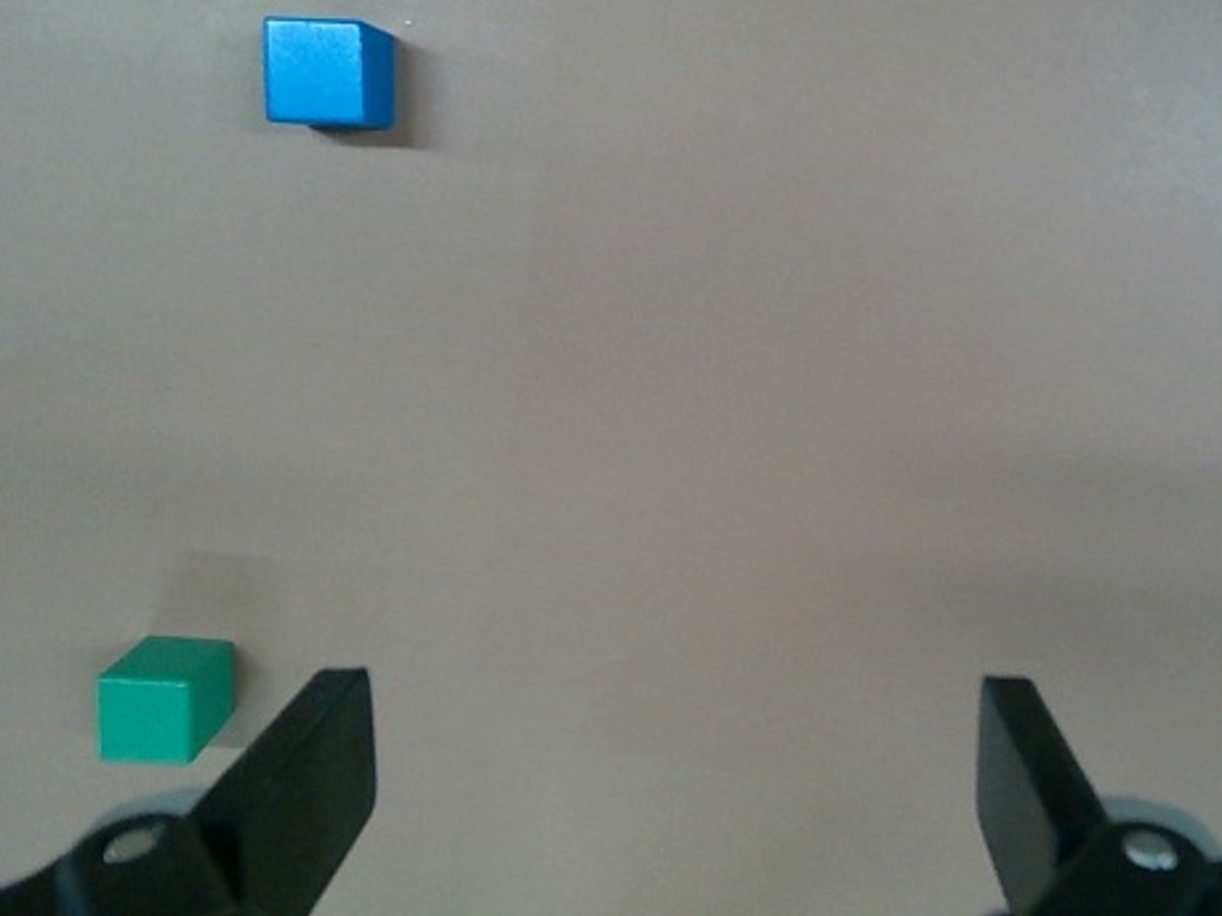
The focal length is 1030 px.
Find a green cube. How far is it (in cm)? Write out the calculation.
Location: (166, 696)
Opposite edges: (166, 637), (166, 762)
Apparent size = 762 - 637 = 125 px
Real size: about 6.7 cm
Depth = focal length * real size / apparent size = 1030 * 6.7 / 125 = 55.2 cm
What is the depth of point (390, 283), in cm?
56.6
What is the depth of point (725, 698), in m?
0.611
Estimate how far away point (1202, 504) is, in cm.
60.5
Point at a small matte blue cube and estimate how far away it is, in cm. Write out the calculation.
Location: (326, 67)
Opposite edges: (264, 73), (392, 73)
Apparent size = 392 - 264 = 128 px
Real size: about 6.1 cm
Depth = focal length * real size / apparent size = 1030 * 6.1 / 128 = 49.1 cm
